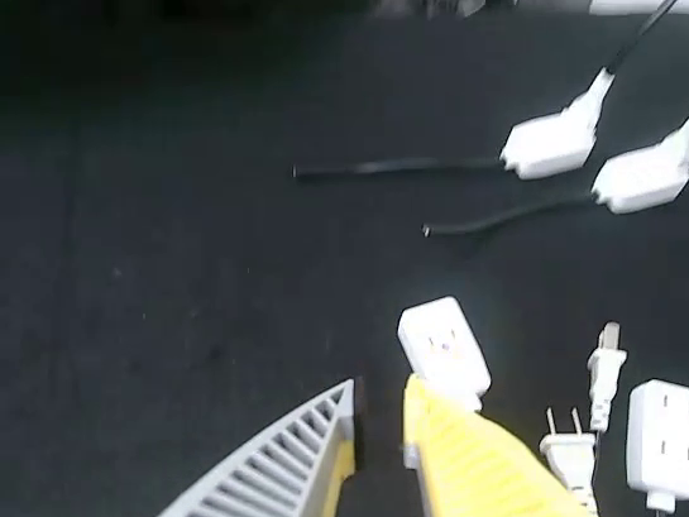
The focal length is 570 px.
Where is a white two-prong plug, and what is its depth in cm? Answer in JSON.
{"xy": [569, 453], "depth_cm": 25.0}
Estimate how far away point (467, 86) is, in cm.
35.3
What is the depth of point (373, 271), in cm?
29.1
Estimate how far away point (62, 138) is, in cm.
30.8
